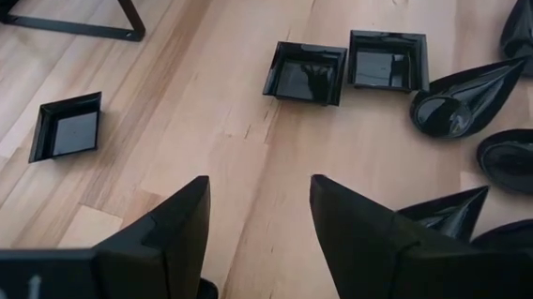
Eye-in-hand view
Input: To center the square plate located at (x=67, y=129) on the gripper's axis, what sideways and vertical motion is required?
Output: Left: 0.169 metres / down: 0.033 metres.
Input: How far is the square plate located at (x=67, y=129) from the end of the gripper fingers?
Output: Approx. 0.244 metres.
